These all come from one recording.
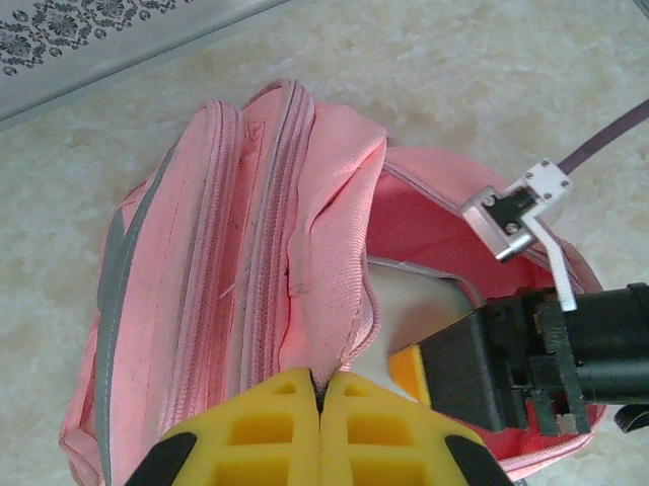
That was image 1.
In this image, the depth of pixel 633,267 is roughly 0.448 m.
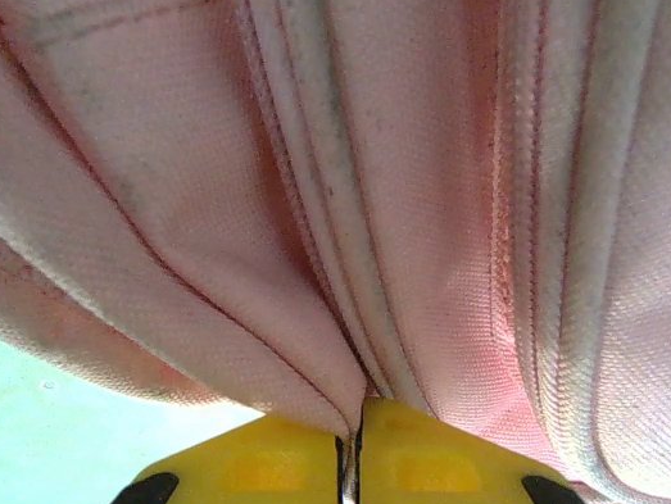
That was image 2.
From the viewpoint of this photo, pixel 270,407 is 0.080 m away.
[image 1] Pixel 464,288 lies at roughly 0.285 m from the camera.
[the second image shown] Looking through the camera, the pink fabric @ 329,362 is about 0.086 m away.
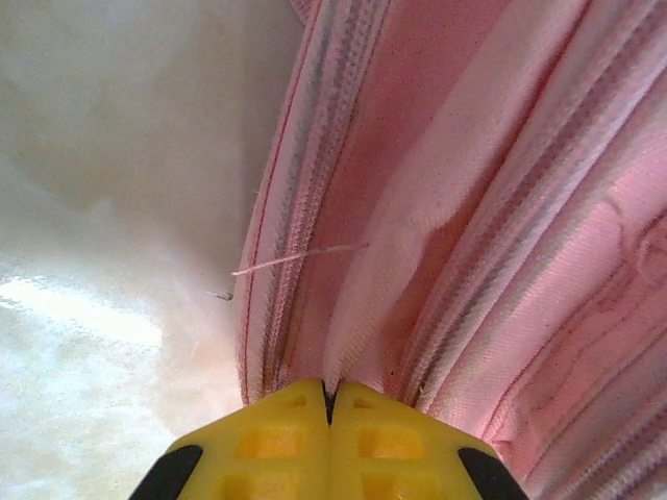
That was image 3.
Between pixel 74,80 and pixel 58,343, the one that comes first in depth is pixel 74,80.
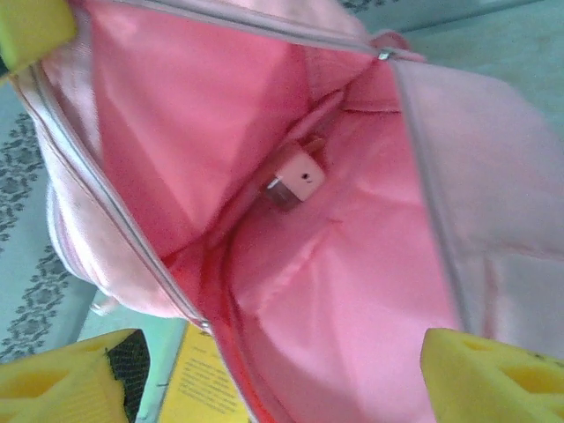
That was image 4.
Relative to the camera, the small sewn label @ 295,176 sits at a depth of 0.399 m.
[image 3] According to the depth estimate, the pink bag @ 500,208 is 0.098 m from the camera.
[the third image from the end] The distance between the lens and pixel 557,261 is 0.079 m.
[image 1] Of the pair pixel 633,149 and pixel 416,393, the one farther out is pixel 633,149.
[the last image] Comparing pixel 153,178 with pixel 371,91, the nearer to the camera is pixel 153,178.
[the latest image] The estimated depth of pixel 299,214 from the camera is 0.403 m.
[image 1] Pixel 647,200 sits 0.465 m from the camera.
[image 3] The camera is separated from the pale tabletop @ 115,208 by 0.096 m.
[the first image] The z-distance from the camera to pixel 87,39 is 0.496 m.
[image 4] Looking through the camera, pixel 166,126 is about 0.269 m away.
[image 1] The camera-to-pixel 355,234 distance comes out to 0.108 m.
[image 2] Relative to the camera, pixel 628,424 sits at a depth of 0.094 m.
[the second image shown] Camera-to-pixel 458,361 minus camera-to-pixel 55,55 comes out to 0.032 m.
